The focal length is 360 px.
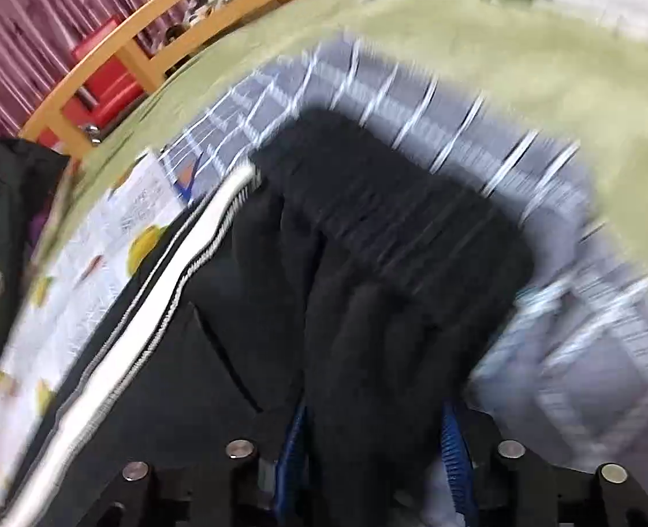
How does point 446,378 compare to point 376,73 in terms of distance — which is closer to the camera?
point 446,378

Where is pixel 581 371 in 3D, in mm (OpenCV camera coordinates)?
(96, 40, 104)

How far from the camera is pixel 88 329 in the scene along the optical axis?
309 mm

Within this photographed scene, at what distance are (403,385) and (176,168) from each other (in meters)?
0.38

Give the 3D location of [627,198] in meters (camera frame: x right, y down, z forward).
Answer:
(0.153, -0.038, 0.132)

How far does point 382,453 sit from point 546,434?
0.203ft

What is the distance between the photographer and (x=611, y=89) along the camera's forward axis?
0.18 metres

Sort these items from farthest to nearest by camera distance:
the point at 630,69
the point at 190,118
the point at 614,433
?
the point at 190,118 > the point at 630,69 > the point at 614,433

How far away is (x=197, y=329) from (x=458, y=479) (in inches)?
5.99

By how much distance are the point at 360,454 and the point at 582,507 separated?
6.9 cm

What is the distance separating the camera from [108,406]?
0.20 meters

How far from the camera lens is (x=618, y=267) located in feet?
0.39

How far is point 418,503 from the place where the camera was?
106 millimetres

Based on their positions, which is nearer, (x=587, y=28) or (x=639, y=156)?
(x=639, y=156)

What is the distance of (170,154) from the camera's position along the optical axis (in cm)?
43.4

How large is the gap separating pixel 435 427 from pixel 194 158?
36.7 centimetres

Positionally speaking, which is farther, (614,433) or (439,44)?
(439,44)

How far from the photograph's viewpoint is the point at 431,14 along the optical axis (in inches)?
15.28

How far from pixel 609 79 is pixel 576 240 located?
7.77 inches

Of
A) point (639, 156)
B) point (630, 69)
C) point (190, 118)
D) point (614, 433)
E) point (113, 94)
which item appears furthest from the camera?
point (113, 94)

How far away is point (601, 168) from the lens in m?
0.15

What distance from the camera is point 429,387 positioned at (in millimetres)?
106

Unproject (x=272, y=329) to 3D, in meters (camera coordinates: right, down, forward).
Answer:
(-0.024, 0.030, 0.161)
